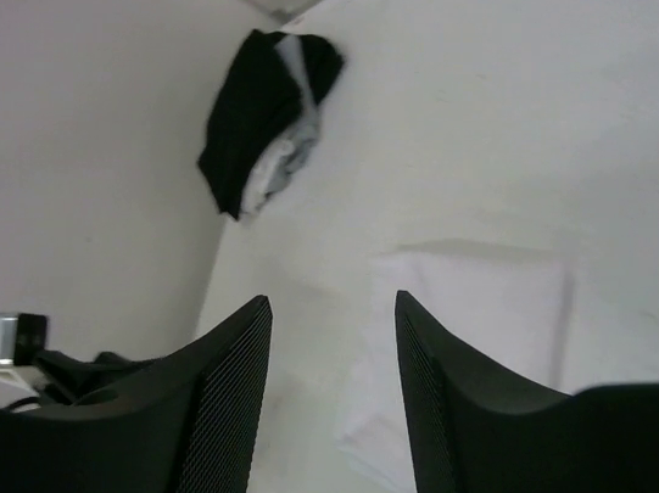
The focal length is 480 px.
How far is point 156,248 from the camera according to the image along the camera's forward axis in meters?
0.771

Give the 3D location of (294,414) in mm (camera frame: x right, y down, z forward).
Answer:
(-35, 165, 474)

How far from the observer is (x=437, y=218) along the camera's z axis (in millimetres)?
382

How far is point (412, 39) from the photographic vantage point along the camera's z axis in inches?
18.75

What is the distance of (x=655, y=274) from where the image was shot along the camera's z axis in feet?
0.794

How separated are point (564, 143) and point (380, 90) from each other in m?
0.236

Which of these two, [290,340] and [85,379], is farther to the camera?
[290,340]

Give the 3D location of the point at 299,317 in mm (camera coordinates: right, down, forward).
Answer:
(-32, 75, 512)

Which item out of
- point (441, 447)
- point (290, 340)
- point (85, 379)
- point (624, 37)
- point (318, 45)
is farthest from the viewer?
point (318, 45)

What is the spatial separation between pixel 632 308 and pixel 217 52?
2.459 feet

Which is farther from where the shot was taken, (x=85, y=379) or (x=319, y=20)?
(x=319, y=20)

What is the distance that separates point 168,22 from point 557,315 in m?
0.733

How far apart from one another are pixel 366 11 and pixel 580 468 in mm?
612

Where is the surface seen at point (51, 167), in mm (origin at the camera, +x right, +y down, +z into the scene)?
(-391, -112, 683)

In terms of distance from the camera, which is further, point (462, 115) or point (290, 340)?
point (290, 340)

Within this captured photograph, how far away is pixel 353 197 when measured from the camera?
0.486m

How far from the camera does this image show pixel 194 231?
803 mm

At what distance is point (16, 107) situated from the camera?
0.655 meters

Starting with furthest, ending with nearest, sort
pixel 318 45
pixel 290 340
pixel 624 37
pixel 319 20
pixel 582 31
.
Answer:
pixel 319 20
pixel 318 45
pixel 290 340
pixel 582 31
pixel 624 37

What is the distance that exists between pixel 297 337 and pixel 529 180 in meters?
0.286

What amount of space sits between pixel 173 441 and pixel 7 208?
72.0 cm

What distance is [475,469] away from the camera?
0.058 meters

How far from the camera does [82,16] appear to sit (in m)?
0.691
